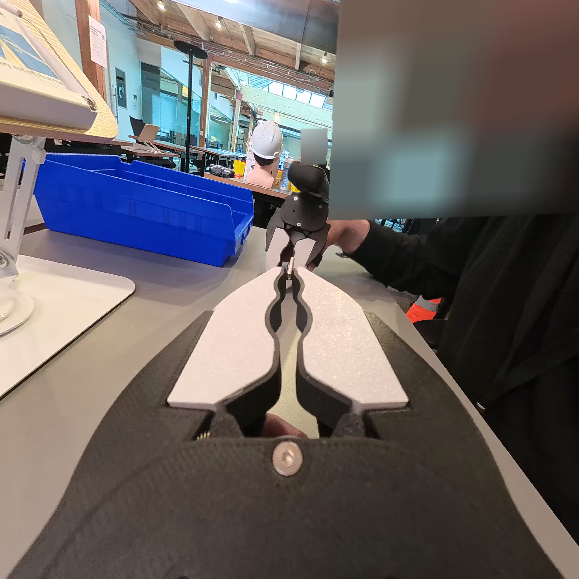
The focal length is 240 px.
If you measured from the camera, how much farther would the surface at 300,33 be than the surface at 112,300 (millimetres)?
About 2993 mm further away.

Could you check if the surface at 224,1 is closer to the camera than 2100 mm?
no

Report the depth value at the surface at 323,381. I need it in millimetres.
The surface at 323,381 sits about 68 mm away.

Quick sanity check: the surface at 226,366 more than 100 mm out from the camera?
no

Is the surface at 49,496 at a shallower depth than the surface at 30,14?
yes

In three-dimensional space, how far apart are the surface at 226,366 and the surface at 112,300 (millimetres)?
Best guess: 252 mm.

